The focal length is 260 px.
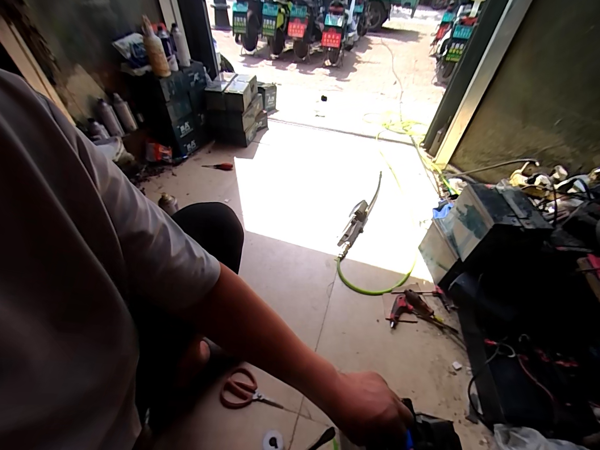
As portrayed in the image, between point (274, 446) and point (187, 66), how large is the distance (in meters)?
1.506

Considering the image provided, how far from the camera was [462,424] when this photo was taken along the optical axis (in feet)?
2.192

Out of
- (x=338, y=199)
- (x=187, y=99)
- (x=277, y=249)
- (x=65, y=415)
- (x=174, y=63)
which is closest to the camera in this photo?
(x=65, y=415)

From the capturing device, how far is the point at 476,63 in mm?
1225

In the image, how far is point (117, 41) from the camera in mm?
1095

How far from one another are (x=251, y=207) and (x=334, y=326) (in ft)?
4.465

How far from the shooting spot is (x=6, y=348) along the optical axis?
0.575 ft

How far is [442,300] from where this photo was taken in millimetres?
889

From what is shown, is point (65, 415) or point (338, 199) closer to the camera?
point (65, 415)

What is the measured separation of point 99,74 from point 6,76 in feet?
4.604

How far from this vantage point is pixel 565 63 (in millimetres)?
906

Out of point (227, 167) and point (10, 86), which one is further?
point (227, 167)

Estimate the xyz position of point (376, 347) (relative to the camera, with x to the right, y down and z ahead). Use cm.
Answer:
(22.9, 36.7, 78.5)

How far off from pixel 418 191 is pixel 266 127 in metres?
0.988

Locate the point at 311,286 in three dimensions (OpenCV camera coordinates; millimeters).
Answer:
(41, 217, 917)

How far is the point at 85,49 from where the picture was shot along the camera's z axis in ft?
3.777

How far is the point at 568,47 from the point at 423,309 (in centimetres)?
101.5

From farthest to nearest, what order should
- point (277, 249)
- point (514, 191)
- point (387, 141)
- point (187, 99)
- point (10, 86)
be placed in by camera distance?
point (387, 141)
point (187, 99)
point (277, 249)
point (514, 191)
point (10, 86)

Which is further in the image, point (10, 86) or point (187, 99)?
point (187, 99)

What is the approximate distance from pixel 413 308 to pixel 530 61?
1.048 metres

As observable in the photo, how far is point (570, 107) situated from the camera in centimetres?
92.6

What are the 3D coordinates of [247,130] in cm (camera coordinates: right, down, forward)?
(-29.3, -52.7, 145.6)

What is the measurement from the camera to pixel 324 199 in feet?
6.541
